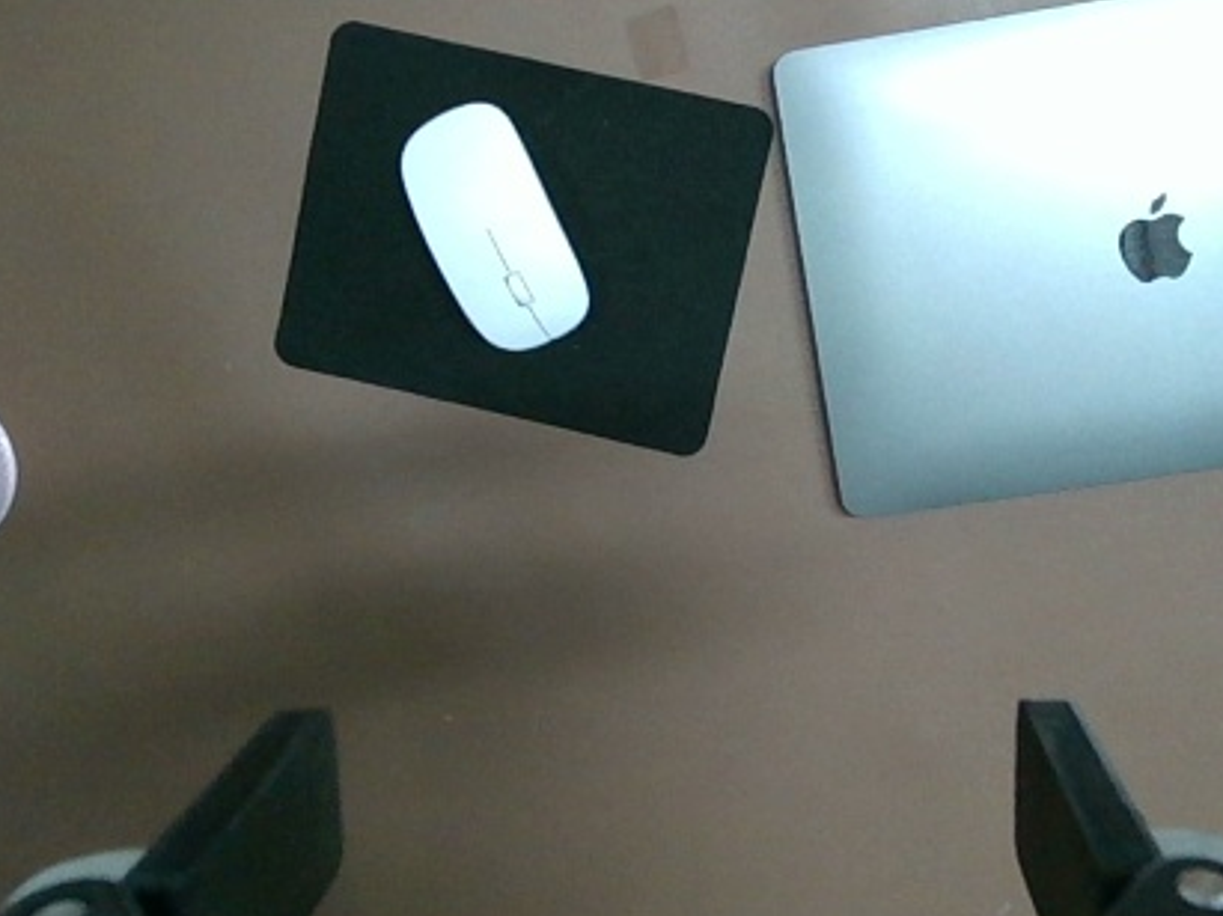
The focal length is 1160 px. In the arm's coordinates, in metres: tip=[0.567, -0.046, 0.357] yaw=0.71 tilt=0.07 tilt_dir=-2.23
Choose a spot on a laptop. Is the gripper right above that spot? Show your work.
Laptop: at (1161, 227)
Going straight down, the gripper lands at: (791, 350)
Error right in the image ≈ 0.163 m
Error up in the image ≈ 0.053 m
Image right, in the arm's axes = (cos(yaw), sin(yaw)) = (cos(0.71), sin(0.71)) = (0.758, 0.652)
Image up, in the arm's axes = (-sin(yaw), cos(yaw)) = (-0.652, 0.758)
Move = error right × image right + error up × image up = 0.163 × (0.758, 0.652) + 0.053 × (-0.652, 0.758) = (0.089, 0.146) m
Target = tip + move = (0.567, -0.046) + (0.089, 0.146) = (0.656, 0.100) m
Distance to move = √(0.089² + 0.146²) = 0.171 m
Lined up (within 0.02 m)? 0.171 ≥ 0.02, so no
